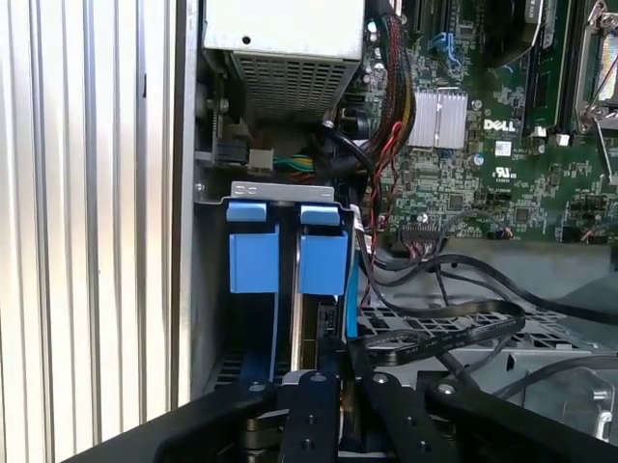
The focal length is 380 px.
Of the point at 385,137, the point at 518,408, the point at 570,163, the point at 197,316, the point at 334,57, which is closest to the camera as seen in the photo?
the point at 518,408

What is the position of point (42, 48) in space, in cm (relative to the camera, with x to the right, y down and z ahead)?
(-20.4, -14.4, 28.9)

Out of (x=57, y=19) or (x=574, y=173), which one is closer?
(x=57, y=19)

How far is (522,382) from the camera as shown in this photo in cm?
23.0

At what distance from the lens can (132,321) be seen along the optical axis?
0.32 m

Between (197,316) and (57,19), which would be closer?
(197,316)

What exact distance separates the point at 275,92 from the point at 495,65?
16.8 centimetres

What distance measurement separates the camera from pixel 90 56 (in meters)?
0.29

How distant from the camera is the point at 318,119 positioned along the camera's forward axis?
263 millimetres

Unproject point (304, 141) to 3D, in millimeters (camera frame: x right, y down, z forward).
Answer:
(-3, -72, 288)

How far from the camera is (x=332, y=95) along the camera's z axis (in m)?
0.20

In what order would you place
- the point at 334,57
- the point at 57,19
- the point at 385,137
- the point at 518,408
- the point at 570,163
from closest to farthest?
the point at 518,408
the point at 334,57
the point at 385,137
the point at 57,19
the point at 570,163

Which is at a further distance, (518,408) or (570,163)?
(570,163)

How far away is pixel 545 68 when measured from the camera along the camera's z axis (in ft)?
0.94

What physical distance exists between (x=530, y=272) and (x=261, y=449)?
31.6cm

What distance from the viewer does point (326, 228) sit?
170 mm

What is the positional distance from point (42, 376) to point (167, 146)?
21.7 centimetres

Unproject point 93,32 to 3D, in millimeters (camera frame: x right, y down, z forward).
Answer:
(-166, -158, 292)

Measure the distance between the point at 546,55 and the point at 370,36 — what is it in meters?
0.14

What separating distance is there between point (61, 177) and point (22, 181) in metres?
0.03

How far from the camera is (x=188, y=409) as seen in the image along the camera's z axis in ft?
0.30

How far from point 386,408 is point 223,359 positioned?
183 mm

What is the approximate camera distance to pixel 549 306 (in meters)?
0.29
